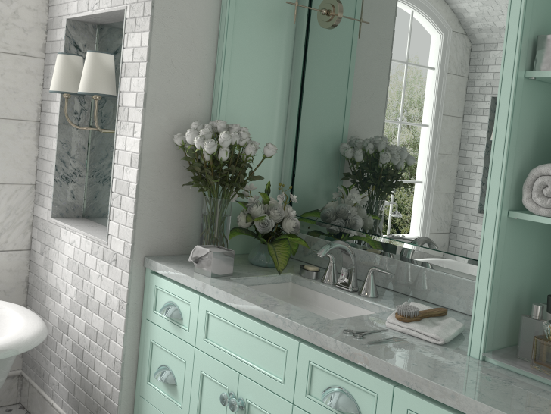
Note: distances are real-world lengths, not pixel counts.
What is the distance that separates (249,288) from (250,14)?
1.32 metres

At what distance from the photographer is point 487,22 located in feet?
8.21

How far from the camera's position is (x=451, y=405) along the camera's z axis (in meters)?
1.78

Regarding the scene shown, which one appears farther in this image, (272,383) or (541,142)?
(272,383)

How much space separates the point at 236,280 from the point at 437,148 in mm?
978

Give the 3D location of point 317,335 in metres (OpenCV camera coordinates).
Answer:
(0.13, 0.41, 2.16)

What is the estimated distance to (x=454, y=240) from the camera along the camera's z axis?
263 centimetres

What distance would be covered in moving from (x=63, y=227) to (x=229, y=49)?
1.33m

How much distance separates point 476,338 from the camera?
2055 millimetres

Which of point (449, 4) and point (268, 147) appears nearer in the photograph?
point (449, 4)

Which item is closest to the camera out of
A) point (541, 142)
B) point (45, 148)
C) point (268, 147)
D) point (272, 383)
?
point (541, 142)

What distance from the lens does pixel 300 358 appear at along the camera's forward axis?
7.33 feet

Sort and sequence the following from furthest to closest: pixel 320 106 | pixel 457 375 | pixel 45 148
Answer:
pixel 45 148 → pixel 320 106 → pixel 457 375

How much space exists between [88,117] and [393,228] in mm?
1872

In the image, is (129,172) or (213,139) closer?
(213,139)

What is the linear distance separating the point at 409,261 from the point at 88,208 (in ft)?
6.19

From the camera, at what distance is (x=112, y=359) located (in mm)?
3107

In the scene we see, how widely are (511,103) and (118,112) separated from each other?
1.82 meters

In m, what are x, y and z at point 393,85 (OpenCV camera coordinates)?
(0.50, -0.52, 2.85)

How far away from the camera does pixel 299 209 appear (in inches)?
130

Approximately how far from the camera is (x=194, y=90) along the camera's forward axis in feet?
10.0

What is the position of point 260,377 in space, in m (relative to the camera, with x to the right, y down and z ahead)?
(-0.05, 0.60, 2.40)

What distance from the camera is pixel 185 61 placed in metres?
3.01
